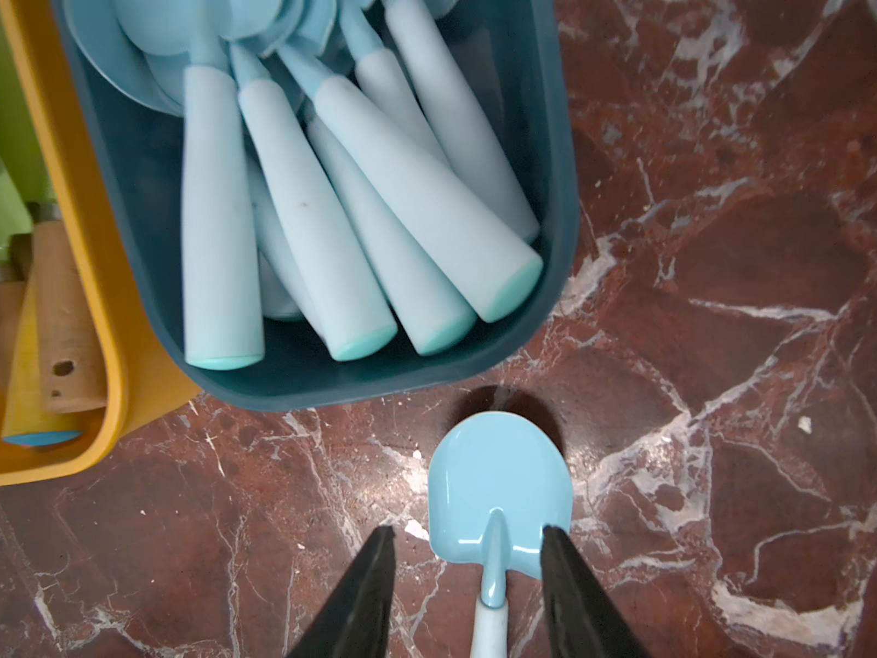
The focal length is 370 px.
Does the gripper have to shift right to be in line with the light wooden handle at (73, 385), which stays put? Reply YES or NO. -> NO
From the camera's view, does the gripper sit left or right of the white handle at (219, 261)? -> right
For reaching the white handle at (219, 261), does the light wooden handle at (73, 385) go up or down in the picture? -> up
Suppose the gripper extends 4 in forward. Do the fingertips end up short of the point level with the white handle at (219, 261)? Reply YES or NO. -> NO
